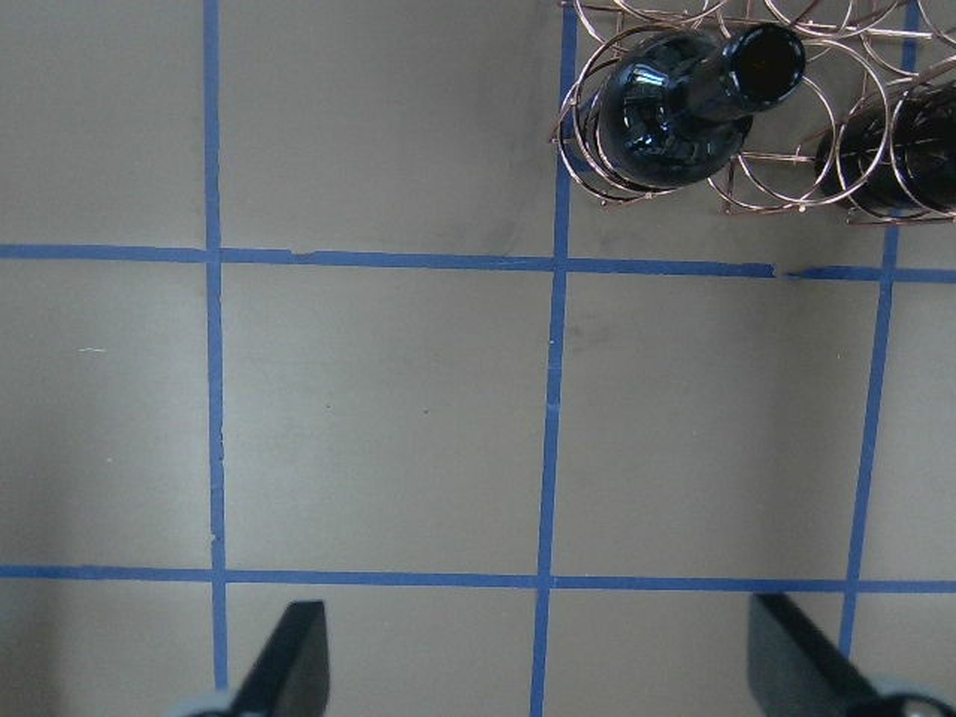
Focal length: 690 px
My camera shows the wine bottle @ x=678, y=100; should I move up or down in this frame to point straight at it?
Up

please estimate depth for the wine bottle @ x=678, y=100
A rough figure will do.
288 mm

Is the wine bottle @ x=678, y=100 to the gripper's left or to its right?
Right

